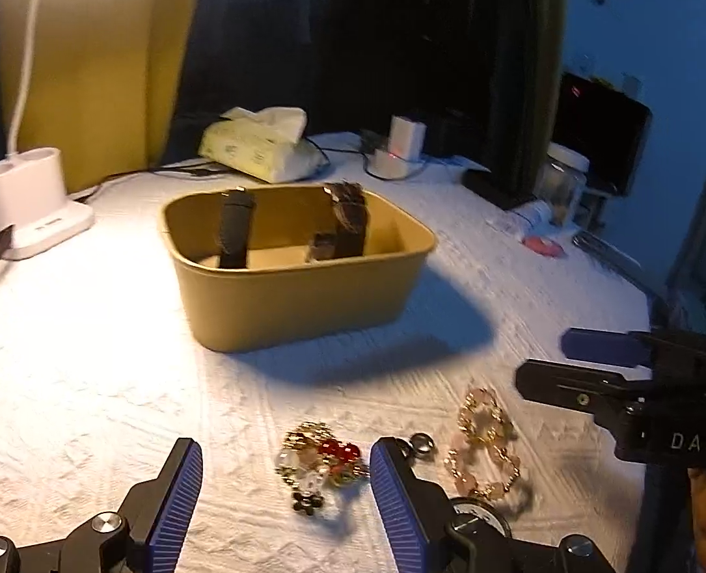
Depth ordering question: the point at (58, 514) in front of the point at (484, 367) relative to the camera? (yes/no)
yes
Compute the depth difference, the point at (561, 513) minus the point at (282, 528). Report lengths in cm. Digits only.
2.6
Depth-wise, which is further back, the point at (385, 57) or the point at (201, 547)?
point at (385, 57)
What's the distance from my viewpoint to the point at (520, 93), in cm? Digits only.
92.5
